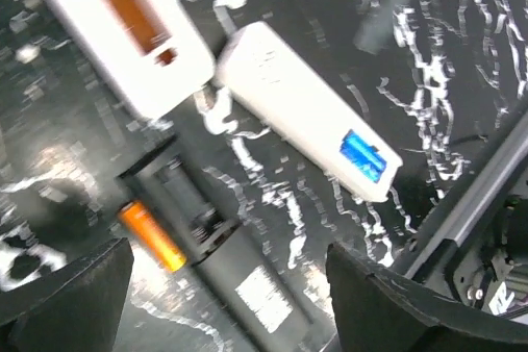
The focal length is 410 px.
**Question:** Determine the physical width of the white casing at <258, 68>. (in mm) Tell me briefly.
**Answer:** The white casing at <258, 68>: about 42 mm.

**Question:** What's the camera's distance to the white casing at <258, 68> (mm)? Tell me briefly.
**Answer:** Maybe 221 mm.

